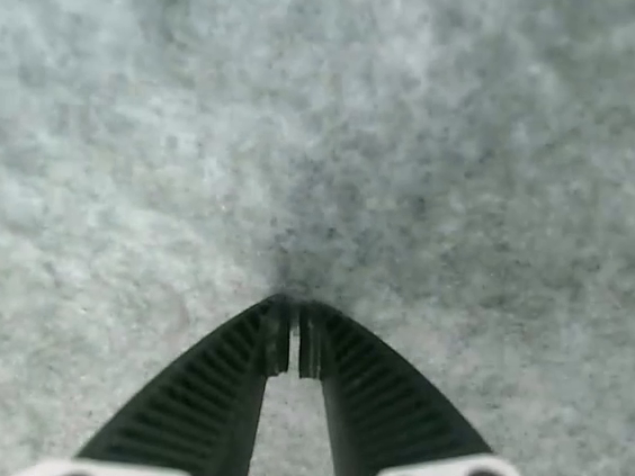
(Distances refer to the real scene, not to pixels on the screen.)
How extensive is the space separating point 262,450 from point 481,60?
0.367 ft

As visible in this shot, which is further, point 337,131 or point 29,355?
point 29,355

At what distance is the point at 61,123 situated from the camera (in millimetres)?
103

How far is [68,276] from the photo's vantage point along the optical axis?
11.9 cm

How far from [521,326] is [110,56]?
106 millimetres

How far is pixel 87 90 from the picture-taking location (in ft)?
0.329

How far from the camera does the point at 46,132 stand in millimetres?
104

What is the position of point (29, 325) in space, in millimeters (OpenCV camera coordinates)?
(-69, 21, 126)

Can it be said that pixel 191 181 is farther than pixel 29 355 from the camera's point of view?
No

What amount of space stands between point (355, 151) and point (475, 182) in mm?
26

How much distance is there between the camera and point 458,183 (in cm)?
10.5

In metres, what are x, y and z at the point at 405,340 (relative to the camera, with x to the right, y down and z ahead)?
(0.021, 0.025, 0.123)

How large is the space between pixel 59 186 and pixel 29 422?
2.81 inches

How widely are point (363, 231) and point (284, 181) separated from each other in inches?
0.80

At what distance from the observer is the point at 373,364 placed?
0.102 metres

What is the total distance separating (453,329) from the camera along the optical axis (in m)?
0.121

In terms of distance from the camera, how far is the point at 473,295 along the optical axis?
0.117 metres

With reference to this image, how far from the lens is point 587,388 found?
12.7 cm

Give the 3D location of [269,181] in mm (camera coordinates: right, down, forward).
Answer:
(-10, -12, 107)
